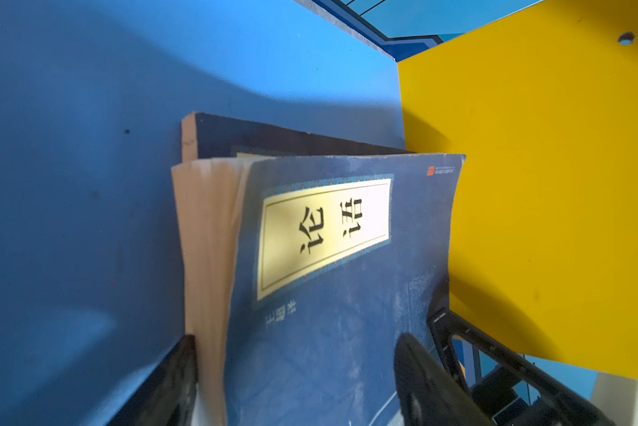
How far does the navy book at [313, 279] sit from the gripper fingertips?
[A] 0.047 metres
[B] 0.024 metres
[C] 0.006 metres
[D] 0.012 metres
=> [B] 0.024 metres
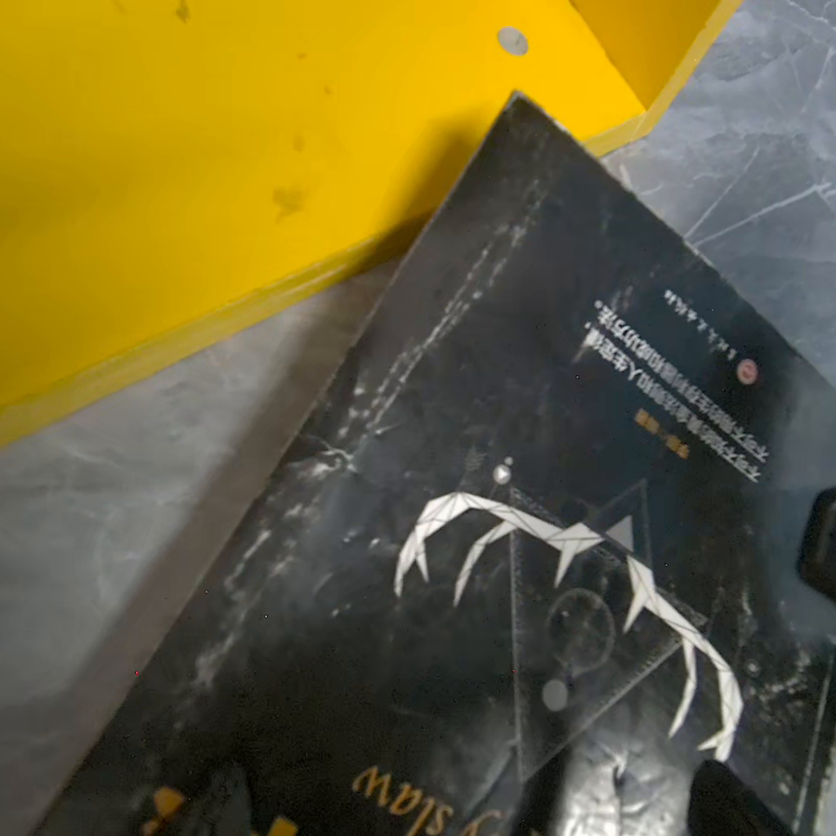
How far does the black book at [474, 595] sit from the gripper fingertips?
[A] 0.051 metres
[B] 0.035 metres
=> [B] 0.035 metres
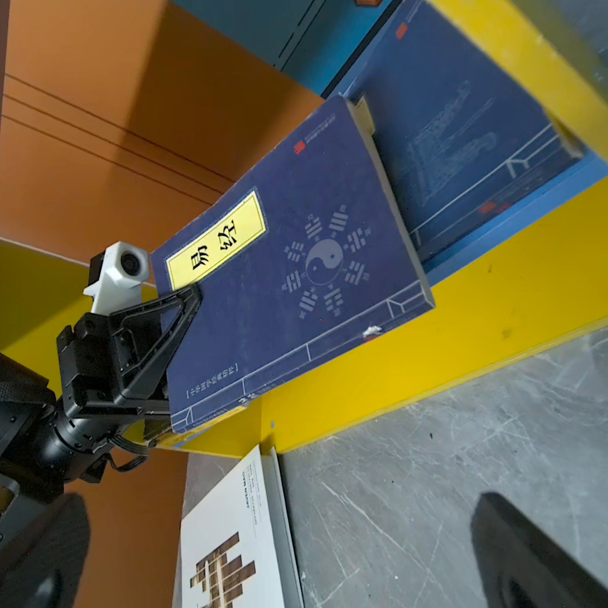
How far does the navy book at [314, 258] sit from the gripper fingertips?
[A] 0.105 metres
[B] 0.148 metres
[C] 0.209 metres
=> [B] 0.148 metres
